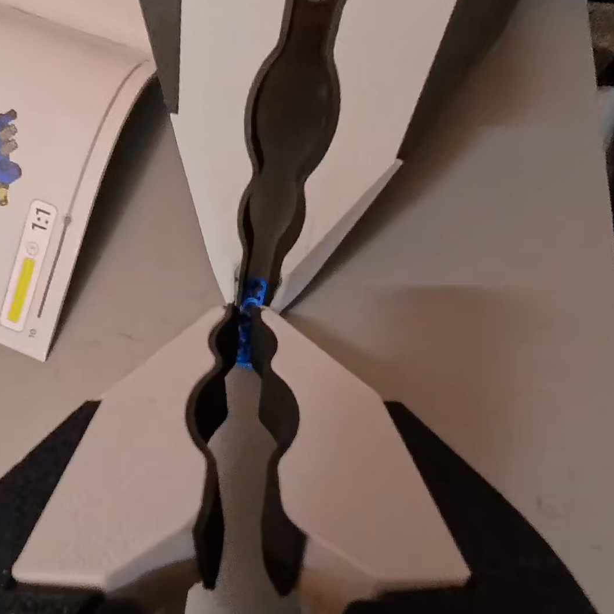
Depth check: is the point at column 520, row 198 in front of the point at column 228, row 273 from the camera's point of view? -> Nope.
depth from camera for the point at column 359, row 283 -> Approximately 17.6 centimeters.
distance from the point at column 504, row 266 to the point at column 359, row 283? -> Approximately 5.3 centimeters.
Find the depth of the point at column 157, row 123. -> Approximately 18.6 centimeters.
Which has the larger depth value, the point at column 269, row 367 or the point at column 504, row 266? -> The point at column 504, row 266.
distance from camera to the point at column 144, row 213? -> Approximately 17.5 centimeters.
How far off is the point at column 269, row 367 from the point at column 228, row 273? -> Approximately 5.5 centimeters.
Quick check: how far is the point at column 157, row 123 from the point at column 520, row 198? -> Approximately 14.0 centimeters.
